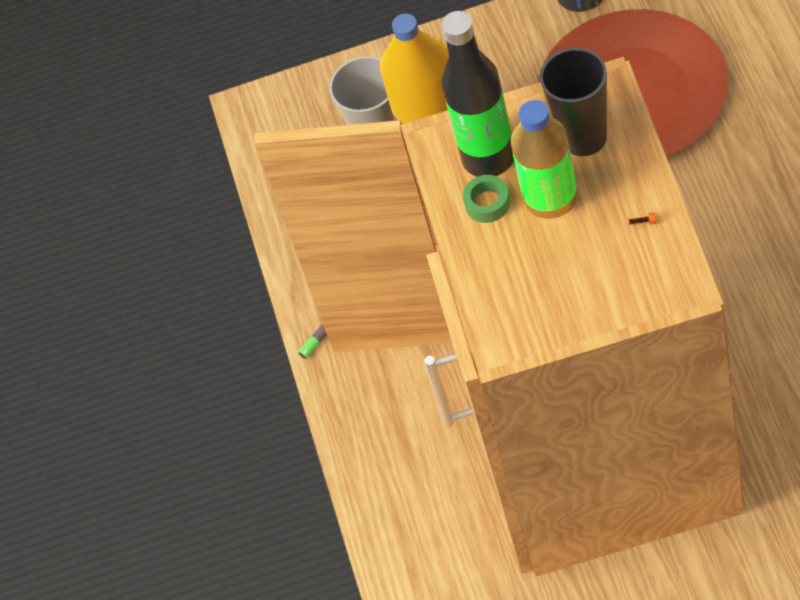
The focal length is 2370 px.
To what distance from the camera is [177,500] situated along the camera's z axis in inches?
156.62

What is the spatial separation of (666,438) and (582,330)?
0.784 ft

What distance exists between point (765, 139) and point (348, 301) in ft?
1.973

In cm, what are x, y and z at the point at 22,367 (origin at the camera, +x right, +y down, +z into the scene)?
(-66.4, 11.9, 417.2)

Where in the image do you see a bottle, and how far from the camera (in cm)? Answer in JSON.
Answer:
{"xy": [475, 101], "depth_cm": 243.8}

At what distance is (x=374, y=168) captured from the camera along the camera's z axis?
267.0 cm

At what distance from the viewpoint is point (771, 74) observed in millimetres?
3133

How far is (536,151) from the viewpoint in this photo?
95.18 inches

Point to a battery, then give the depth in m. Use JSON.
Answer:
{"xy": [312, 342], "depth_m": 3.017}

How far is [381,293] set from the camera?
2.896 metres

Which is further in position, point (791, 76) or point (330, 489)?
point (791, 76)

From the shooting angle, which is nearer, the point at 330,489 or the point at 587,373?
the point at 587,373

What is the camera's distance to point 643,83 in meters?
3.155

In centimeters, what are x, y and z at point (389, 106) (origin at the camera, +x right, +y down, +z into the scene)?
(-1.4, -25.2, 309.1)

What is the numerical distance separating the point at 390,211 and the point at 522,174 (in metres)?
0.317

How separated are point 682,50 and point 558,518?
770 millimetres

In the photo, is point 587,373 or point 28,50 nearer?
point 587,373

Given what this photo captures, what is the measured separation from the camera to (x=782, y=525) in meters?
2.789

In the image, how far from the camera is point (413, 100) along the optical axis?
294.2cm
